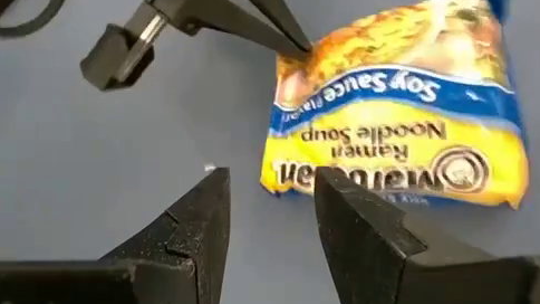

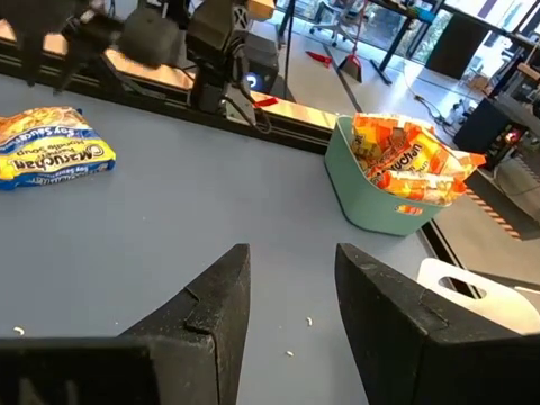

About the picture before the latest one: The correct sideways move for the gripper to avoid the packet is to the left.
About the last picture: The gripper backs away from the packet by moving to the right.
